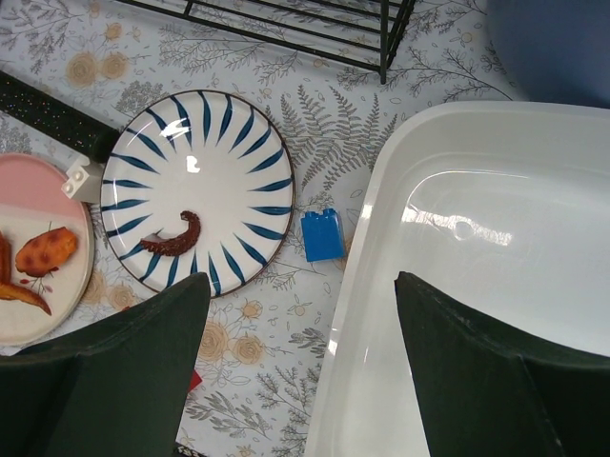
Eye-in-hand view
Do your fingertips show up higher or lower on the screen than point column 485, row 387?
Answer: higher
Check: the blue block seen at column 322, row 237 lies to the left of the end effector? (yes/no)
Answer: no
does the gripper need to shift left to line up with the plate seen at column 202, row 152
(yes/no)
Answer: yes
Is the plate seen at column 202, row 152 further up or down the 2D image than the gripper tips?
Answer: up
